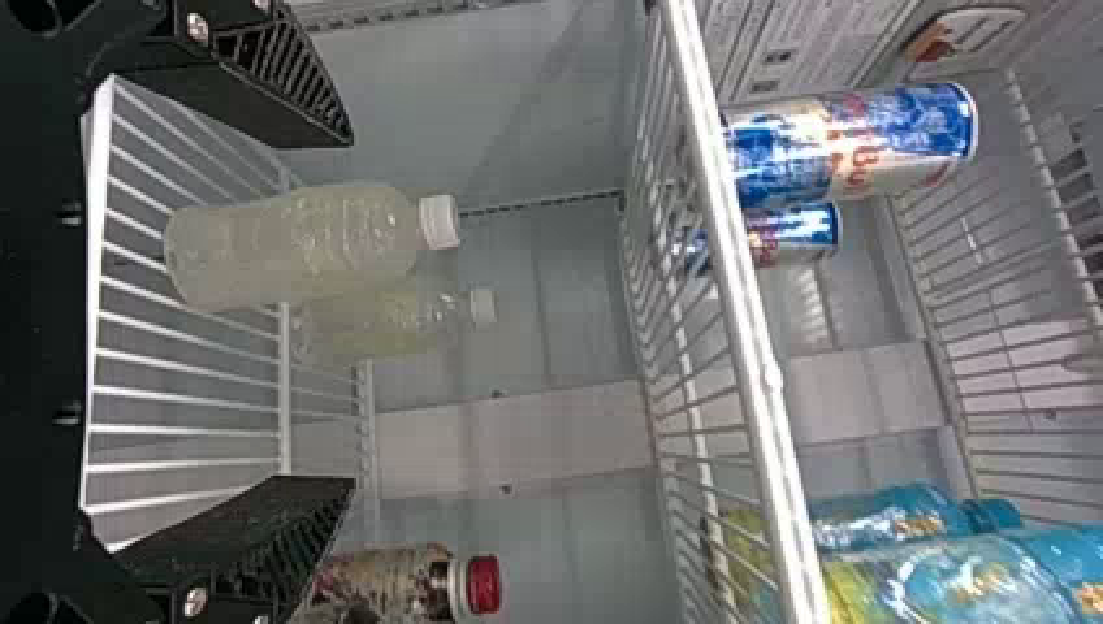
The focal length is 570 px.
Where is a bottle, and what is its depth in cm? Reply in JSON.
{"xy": [310, 243], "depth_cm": 29.6}
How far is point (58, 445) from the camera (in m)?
0.08
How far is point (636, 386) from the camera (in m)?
0.55
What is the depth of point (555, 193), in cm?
56.6
